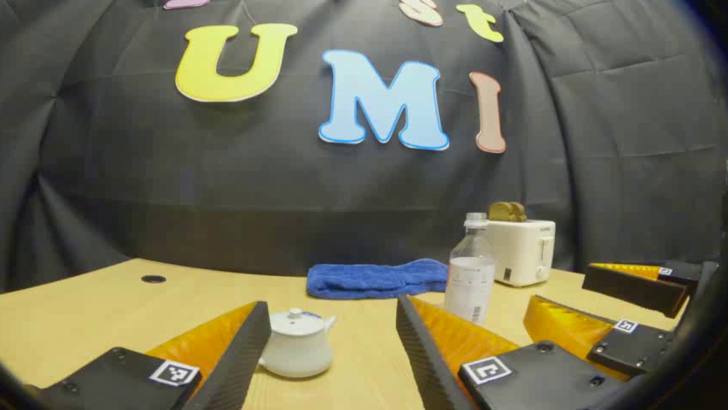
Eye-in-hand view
How far is pixel <224, 242> from me, looking through this camera? I need it in cm. Format: JSON
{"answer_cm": 60}
Identify whichever of pixel <214, 96> and pixel <264, 378> lies farther from the camera. Format: JSON
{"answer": "pixel <214, 96>"}
What is the depth value of pixel <297, 98>? I need it in cm. Format: JSON
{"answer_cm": 63}
Judging by depth only, is pixel <363, 341> nearer to the viewer than pixel <162, 264>? Format: JSON
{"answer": true}
Quick one: depth of pixel <144, 186>? I need it in cm. Format: JSON
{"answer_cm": 54}
How far is pixel <363, 341> to pixel <264, 378>? I need it in cm. Format: JSON
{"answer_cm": 15}
